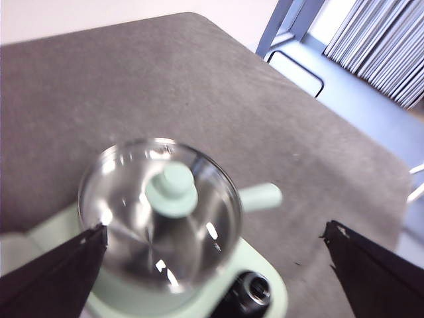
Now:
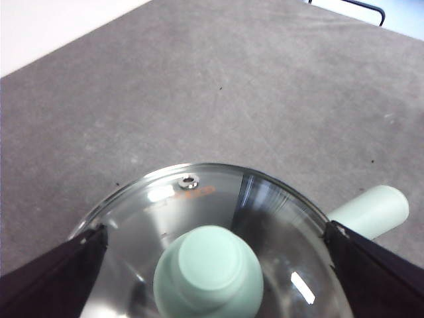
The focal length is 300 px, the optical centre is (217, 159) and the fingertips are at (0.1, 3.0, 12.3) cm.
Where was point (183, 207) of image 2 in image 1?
[158, 165]
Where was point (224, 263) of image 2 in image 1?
[185, 180]
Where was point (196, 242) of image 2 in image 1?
[173, 170]
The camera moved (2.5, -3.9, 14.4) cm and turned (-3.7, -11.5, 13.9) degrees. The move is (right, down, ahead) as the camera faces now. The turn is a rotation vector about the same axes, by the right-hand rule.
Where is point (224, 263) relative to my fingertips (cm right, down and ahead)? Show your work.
In image 1: (185, 180)
Lens distortion: small
Without the rotation = (185, 180) rotated by (3.7, 11.5, -13.9) degrees = (248, 160)
Disparity in y = 160 - 263 = -103 px
Pixels from centre = 160 - 159 = 1 px
Depth = (focal length × move down - pixels from centre × move ahead) / disparity = (300 × (-3.9) - 1 × 14.4) / (-103) = (-1170 - 14.4) / (-103) = -1184.4 / (-103) = 11.5 cm
Right of the camera = (x - centre x) × depth / focal length = (224 - 217) × 11.5 / 300 = 0.3 cm
Down from the camera = (y - centre y) × depth / focal length = (263 - 159) × 11.5 / 300 = 4.0 cm
Offset = (right, down, depth) - fingertips = (0.3, 4.0, 11.5) - (0.1, 3.0, 12.3) = (0.2, 1.0, -0.8) cm
If I closed now, would that point be between the fingertips? yes
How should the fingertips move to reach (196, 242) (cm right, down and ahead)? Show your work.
In image 1: (173, 170)
Lens distortion: small
Without the rotation = (173, 170) rotated by (3.7, 11.5, -13.9) degrees = (235, 154)
Disparity in y = 154 - 242 = -88 px
Pixels from centre = 154 - 159 = -5 px
Depth = (focal length × move down - pixels from centre × move ahead) / disparity = (300 × (-3.9) - (-5) × 14.4) / (-88) = (-1170 - (-72)) / (-88) = -1098 / (-88) = 12.5 cm
Right of the camera = (x - centre x) × depth / focal length = (196 - 217) × 12.5 / 300 = -0.9 cm
Down from the camera = (y - centre y) × depth / focal length = (242 - 159) × 12.5 / 300 = 3.5 cm
Offset = (right, down, depth) - fingertips = (-0.9, 3.5, 12.5) - (0.1, 3.0, 12.3) = (-1.0, 0.5, 0.2) cm
If I closed now, would that point be between the fingertips? yes
